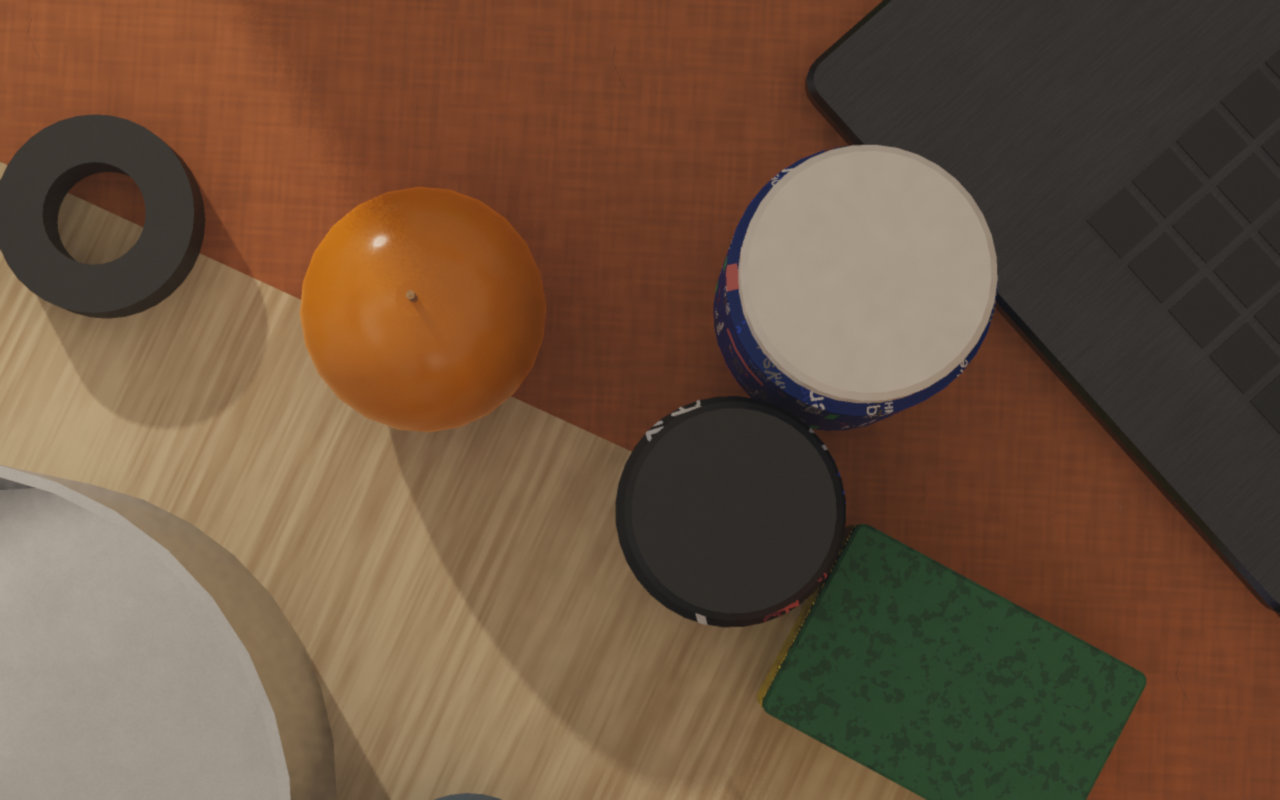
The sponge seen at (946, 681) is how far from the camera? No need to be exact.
It's roughly 27 inches from the lens.

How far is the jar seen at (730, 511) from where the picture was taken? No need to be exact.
The camera is 25 inches from the jar seen at (730, 511).

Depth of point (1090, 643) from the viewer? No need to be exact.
Close to 28 inches.

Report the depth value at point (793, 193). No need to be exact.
24 inches, roughly.

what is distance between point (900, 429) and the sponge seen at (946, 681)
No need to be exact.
I get 3 inches.

